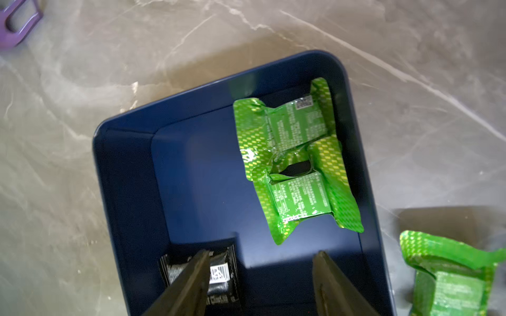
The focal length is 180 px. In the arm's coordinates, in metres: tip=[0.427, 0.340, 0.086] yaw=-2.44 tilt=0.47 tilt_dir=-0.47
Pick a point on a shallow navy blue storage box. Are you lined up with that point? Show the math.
Shallow navy blue storage box: at (180, 195)
Spot straight below the gripper: (271, 219)
Error right in the image ≈ -0.097 m
Error up in the image ≈ 0.012 m
Image right, in the arm's axes = (cos(yaw), sin(yaw)) = (cos(-2.44), sin(-2.44)) = (-0.764, -0.645)
Image up, in the arm's axes = (-sin(yaw), cos(yaw)) = (0.645, -0.764)
Move = error right × image right + error up × image up = -0.097 × (-0.764, -0.645) + 0.012 × (0.645, -0.764) = (0.082, 0.053) m
Target = tip + move = (0.427, 0.340) + (0.082, 0.053) = (0.509, 0.393) m
Distance to move = √(0.082² + 0.053²) = 0.098 m
Lined up (within 0.02 m)? 0.098 ≥ 0.02, so no
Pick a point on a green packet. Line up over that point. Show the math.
Green packet: at (287, 135)
Spot straight below the gripper: (271, 219)
Error right in the image ≈ 0.013 m
Error up in the image ≈ 0.068 m
Image right, in the arm's axes = (cos(yaw), sin(yaw)) = (cos(-2.44), sin(-2.44)) = (-0.764, -0.645)
Image up, in the arm's axes = (-sin(yaw), cos(yaw)) = (0.645, -0.764)
Move = error right × image right + error up × image up = 0.013 × (-0.764, -0.645) + 0.068 × (0.645, -0.764) = (0.034, -0.060) m
Target = tip + move = (0.427, 0.340) + (0.034, -0.060) = (0.461, 0.280) m
Distance to move = √(0.034² + (-0.060)²) = 0.069 m
Lined up before moving (within 0.02 m)? 0.069 ≥ 0.02, so no
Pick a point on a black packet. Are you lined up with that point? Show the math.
Black packet: at (224, 281)
Spot straight below the gripper: (271, 219)
Error right in the image ≈ -0.043 m
Error up in the image ≈ -0.057 m
Image right, in the arm's axes = (cos(yaw), sin(yaw)) = (cos(-2.44), sin(-2.44)) = (-0.764, -0.645)
Image up, in the arm's axes = (-sin(yaw), cos(yaw)) = (0.645, -0.764)
Move = error right × image right + error up × image up = -0.043 × (-0.764, -0.645) + (-0.057) × (0.645, -0.764) = (-0.004, 0.071) m
Target = tip + move = (0.427, 0.340) + (-0.004, 0.071) = (0.423, 0.411) m
Distance to move = √((-0.004)² + 0.071²) = 0.071 m
Lined up (within 0.02 m)? 0.071 ≥ 0.02, so no
